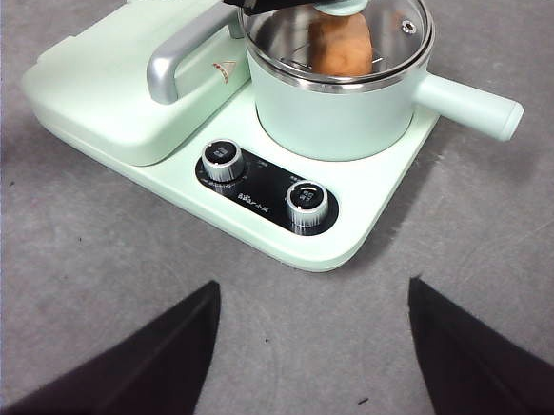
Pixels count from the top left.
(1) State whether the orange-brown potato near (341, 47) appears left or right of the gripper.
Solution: Right
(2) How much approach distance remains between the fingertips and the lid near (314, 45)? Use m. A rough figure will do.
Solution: 0.28m
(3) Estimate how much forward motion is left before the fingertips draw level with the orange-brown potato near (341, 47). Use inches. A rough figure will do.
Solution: 10in
